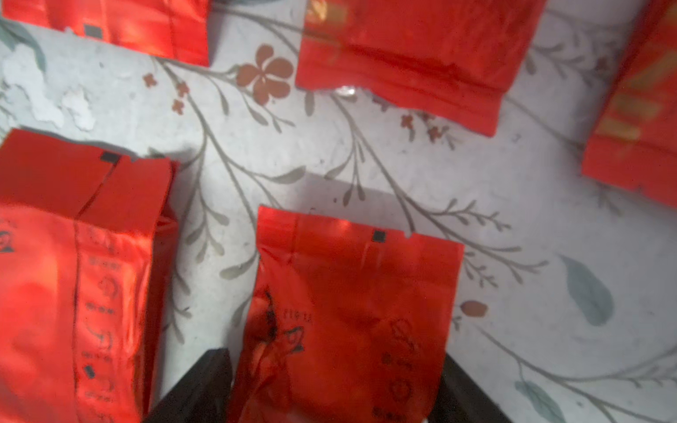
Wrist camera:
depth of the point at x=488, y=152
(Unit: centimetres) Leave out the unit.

8.9

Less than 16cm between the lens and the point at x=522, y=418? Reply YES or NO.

YES

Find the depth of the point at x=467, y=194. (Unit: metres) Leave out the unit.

0.091

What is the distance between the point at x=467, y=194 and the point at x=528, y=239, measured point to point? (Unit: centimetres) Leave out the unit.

2.4

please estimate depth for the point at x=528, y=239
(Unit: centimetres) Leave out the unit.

9.4

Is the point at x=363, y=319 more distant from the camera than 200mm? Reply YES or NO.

NO

